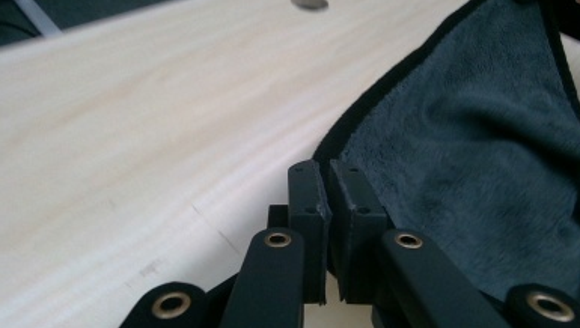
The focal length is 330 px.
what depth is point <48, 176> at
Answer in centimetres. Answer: I'd say 21.9 centimetres.
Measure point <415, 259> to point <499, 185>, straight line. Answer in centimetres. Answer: Looks like 21.8 centimetres.
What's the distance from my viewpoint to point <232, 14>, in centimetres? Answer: Close to 38.3 centimetres.
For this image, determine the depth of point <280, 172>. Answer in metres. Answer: Close to 0.244 metres.
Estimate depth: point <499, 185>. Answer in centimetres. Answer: I'd estimate 23.9 centimetres.
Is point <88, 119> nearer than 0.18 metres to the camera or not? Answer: No
